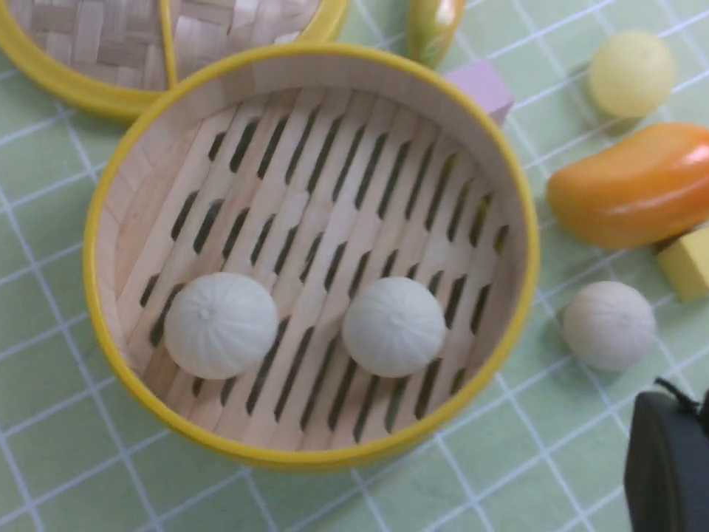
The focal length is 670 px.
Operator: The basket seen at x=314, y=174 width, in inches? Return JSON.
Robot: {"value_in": 8.6}
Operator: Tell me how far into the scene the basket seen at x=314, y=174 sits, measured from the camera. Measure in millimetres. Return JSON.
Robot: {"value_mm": 384}
